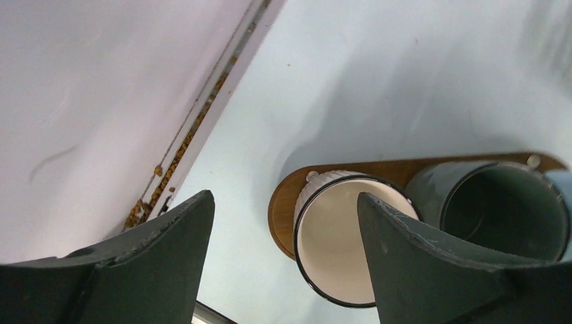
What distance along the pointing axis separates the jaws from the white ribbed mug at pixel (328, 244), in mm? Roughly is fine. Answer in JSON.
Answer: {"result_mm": 40}
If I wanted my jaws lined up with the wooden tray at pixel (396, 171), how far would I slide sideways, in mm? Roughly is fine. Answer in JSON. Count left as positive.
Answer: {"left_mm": -108}
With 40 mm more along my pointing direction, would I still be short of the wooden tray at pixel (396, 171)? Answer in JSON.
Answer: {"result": true}
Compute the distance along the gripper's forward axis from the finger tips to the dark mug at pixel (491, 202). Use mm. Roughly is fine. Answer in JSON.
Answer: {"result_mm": 63}
